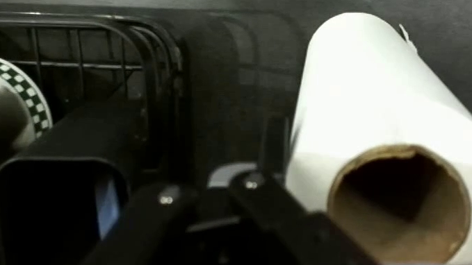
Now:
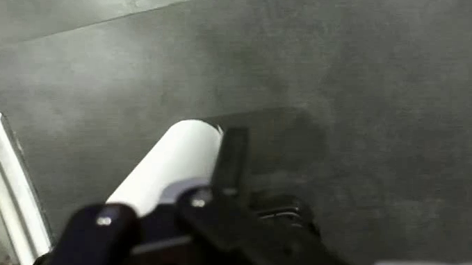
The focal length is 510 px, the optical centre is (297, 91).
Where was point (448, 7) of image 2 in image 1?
out of view
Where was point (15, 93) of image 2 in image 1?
out of view
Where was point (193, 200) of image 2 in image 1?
on the gripper
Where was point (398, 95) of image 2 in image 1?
out of view
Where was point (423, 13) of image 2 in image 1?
out of view
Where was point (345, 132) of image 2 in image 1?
out of view
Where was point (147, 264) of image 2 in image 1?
on the gripper
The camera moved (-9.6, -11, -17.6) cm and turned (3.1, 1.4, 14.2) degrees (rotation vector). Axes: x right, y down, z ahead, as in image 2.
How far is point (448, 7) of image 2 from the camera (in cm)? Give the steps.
In image 1: out of view, so can't triangulate
Estimated depth ≈ 47.5 cm
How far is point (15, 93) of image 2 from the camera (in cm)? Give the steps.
In image 1: out of view, so can't triangulate
Estimated depth ≈ 50.6 cm
